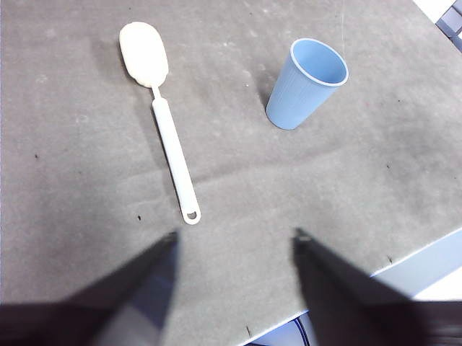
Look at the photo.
**Measured from the gripper fingertips, where does the handle sit? Use inches and the camera axes x right, y up, z backward, and give x, y, z.**
(-2.6, 1.3, -9.3)

**From the gripper's fingertips, what is the position of the cup, in inches? Axes: x right, y up, z backward.**
(3.0, 5.3, -10.9)

